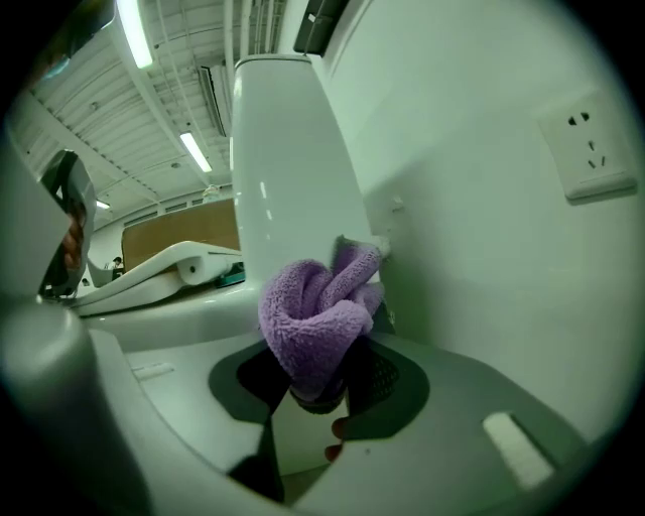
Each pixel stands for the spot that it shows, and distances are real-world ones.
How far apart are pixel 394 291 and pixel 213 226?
0.560m

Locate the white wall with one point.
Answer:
(485, 324)

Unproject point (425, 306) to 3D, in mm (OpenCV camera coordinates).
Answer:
(189, 103, 239)

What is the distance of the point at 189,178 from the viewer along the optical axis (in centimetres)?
283.8

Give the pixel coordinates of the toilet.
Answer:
(286, 151)

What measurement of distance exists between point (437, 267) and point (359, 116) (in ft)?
1.187

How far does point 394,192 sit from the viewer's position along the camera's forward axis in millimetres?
262

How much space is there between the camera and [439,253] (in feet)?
0.655

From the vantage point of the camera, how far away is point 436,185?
0.180 m

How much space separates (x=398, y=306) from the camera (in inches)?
12.28

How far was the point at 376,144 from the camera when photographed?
0.267m

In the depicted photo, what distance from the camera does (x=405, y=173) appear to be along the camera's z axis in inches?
8.92

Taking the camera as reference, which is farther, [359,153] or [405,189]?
[359,153]

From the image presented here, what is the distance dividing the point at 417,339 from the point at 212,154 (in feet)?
13.321

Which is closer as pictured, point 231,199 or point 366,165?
point 366,165

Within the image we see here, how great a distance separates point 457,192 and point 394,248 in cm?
16.1

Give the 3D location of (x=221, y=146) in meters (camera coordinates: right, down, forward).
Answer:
(-2.074, -2.134, 2.392)

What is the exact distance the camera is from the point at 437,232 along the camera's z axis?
19.7cm
